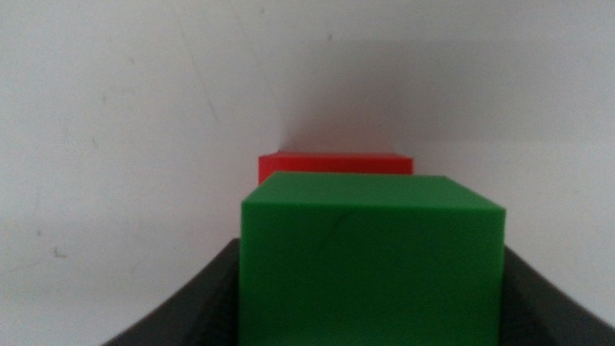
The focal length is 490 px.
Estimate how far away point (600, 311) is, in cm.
20.9
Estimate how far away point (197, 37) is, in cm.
20.0
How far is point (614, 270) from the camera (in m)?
0.21
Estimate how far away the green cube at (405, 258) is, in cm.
10.1
